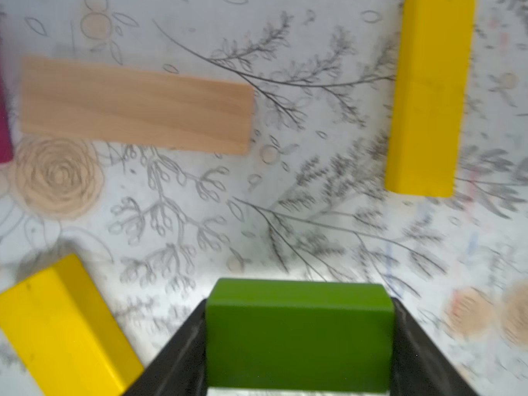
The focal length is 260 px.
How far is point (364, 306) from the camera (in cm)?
8.0
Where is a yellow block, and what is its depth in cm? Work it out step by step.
Location: (430, 89)
Edge pixels: (394, 87), (465, 95)
Size in the image = sqrt((465 - 394)^2 + (95 - 87)^2) = 71 px
Actual size ≈ 3.2 cm
Depth = focal length * actual size / size in the image = 260 * 3.2 / 71 = 11.7 cm
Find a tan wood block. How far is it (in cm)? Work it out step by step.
Location: (136, 105)
Edge pixels: (19, 94), (253, 117)
Size in the image = sqrt((253 - 19)^2 + (117 - 94)^2) = 235 px
Actual size ≈ 9.1 cm
Depth = focal length * actual size / size in the image = 260 * 9.1 / 235 = 10.1 cm
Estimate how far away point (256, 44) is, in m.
0.124
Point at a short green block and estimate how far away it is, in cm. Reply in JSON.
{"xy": [299, 334], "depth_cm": 7.8}
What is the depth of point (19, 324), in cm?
10.7
